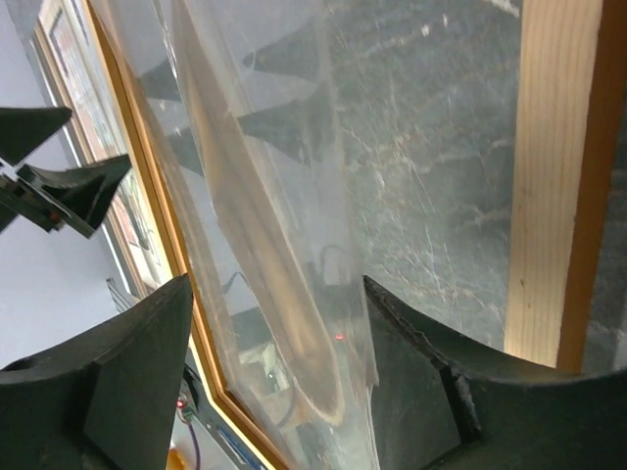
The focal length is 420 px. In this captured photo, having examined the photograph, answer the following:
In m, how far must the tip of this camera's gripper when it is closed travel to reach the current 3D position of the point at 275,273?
0.125

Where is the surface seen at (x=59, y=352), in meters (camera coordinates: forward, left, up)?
(0.077, 0.049, -0.023)

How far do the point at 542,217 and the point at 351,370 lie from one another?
0.165 meters

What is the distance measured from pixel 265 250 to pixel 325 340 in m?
0.068

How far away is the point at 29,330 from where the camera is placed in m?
0.794

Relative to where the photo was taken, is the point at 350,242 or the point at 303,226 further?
the point at 303,226

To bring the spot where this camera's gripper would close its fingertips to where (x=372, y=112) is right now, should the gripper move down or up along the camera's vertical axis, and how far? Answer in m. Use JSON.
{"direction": "up", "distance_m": 0.064}

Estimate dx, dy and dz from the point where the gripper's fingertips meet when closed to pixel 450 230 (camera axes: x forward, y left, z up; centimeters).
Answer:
(1.0, -6.5, 1.9)

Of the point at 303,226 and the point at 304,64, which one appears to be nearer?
the point at 304,64

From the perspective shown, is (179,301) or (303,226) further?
(303,226)

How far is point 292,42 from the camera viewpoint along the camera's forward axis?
18.2 cm

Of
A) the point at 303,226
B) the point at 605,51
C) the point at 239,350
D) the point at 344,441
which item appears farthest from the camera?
the point at 239,350

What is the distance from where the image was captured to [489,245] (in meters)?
0.149

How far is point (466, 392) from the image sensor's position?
6.3cm

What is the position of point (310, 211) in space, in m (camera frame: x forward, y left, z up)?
(0.219, 0.002, 0.012)

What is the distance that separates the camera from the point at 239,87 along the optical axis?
22.3 centimetres

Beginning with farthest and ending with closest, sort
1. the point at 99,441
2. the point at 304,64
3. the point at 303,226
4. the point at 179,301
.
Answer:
the point at 303,226 > the point at 304,64 > the point at 179,301 > the point at 99,441

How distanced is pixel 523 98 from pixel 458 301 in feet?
0.287

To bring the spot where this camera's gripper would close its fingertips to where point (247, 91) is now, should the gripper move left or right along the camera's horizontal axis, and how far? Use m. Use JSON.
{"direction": "left", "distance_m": 0.020}

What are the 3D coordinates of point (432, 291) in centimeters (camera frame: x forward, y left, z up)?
(17.7, -4.8, -2.3)

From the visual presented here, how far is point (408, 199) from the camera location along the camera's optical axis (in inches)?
6.63

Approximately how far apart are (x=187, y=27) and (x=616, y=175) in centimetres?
22.2

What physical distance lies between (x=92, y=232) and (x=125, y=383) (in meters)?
0.321

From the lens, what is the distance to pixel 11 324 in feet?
2.521

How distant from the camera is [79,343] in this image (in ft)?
0.271

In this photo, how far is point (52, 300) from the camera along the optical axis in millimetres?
811

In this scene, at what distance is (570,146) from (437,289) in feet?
0.283
